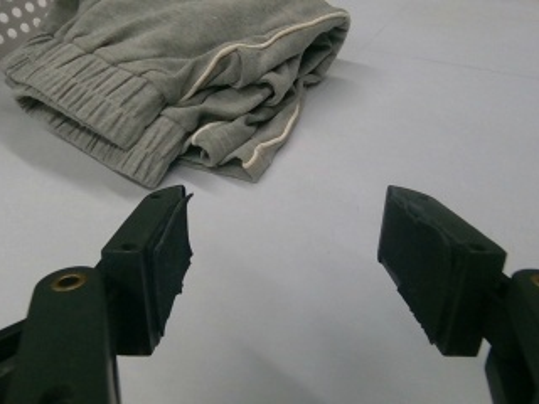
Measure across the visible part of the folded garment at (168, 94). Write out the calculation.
Real size ~ 20.8 cm
Opposite edges: (16, 94), (302, 94)
Size in the image = 302 - 16 = 286 px
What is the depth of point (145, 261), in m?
0.072
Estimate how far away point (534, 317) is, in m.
0.058
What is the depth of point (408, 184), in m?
0.205
